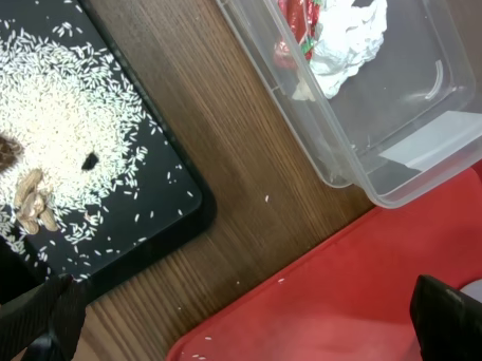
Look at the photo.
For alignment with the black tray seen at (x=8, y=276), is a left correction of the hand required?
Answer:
yes
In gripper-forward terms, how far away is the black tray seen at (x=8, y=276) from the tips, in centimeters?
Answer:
15.3 cm
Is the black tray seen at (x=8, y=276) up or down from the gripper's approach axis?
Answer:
down
